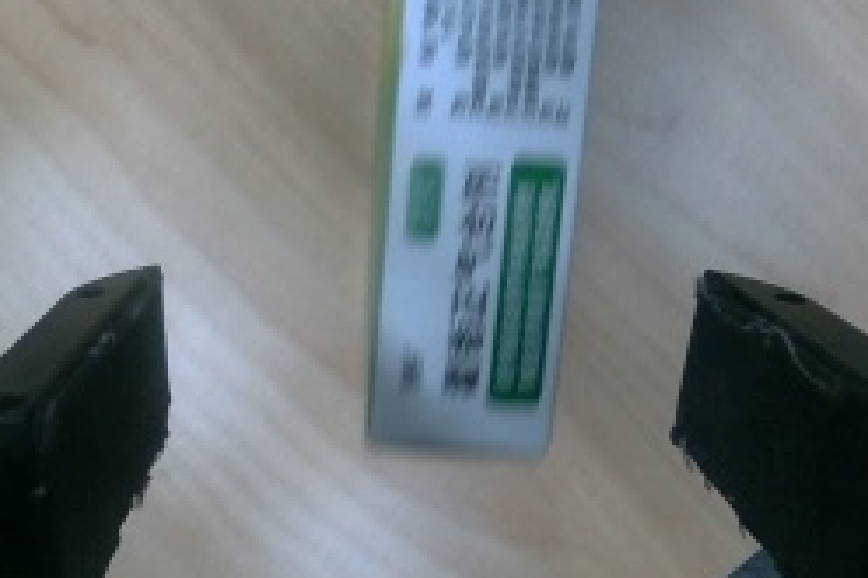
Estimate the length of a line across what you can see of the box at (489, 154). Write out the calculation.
Real size ≈ 2.8 cm
Opposite edges: (384, 144), (579, 163)
Size in pixels = √((579 - 384)² + (163 - 144)²) = 196 px
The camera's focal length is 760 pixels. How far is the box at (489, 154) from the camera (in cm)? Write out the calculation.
Depth = focal length × real size / size in pixels = 760 × 2.8 / 196 = 10.9 cm
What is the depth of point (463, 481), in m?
0.211
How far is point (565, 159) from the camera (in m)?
0.107
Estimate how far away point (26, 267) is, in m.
0.202
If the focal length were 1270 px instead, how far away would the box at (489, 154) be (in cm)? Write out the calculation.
Depth = focal length × real size / size in pixels = 1270 × 2.8 / 196 = 18.1 cm
